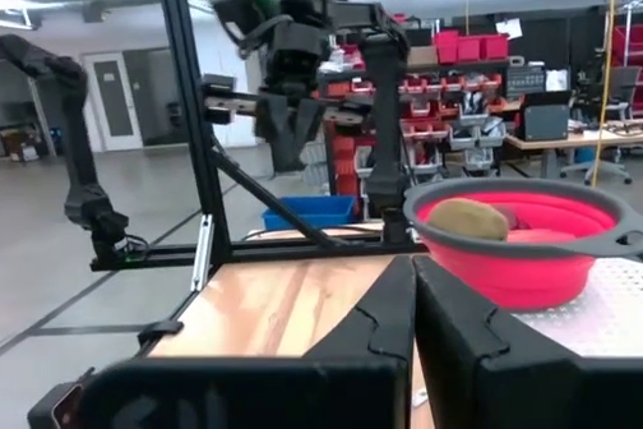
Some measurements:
Input: Give me the depth of the brown-green fruit. (Unit: meters)
Output: Roughly 0.34 metres
Input: Not the length, the width: how wide is the brown-green fruit (meters)?
Output: Roughly 0.03 metres
Input: How big is the brown-green fruit along its longest side (meters)?
Output: Roughly 0.06 metres
